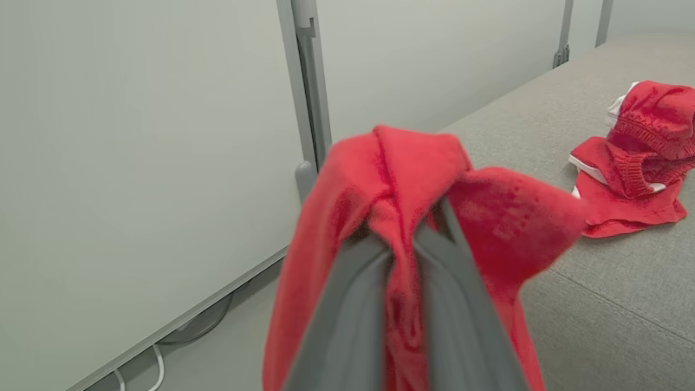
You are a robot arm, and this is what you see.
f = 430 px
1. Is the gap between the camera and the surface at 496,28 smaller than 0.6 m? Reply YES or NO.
NO
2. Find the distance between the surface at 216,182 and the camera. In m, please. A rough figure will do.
Looks like 0.72 m.
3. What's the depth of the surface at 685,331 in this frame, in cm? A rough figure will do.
Close to 32 cm.
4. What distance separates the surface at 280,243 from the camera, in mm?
Close to 863 mm.
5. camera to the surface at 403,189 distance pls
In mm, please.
That's 82 mm.
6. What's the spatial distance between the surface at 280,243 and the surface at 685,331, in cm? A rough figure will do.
It comes to 68 cm.
